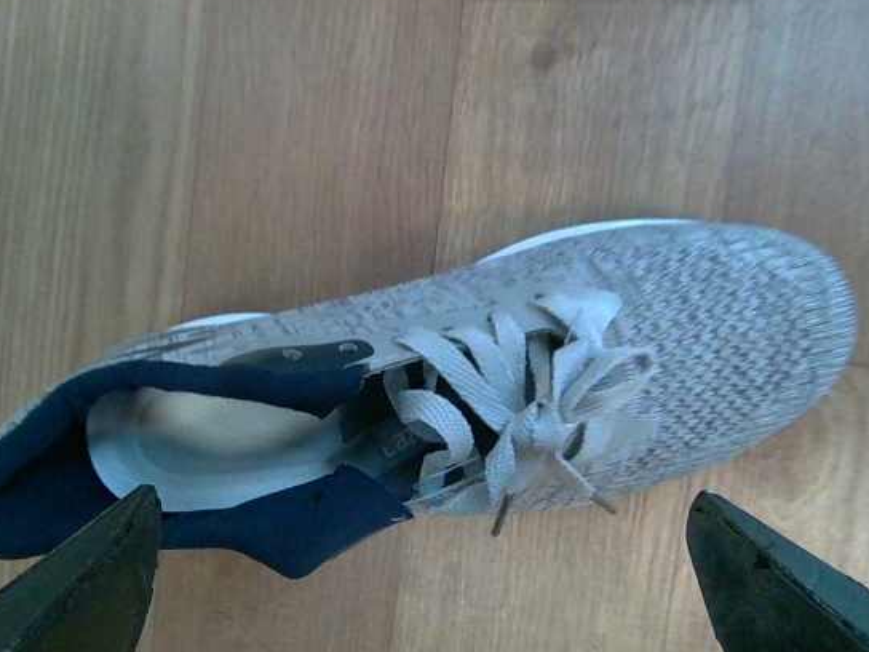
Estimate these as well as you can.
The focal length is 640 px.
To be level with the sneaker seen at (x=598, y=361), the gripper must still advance 0.059 meters.
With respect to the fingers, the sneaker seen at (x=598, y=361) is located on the right.
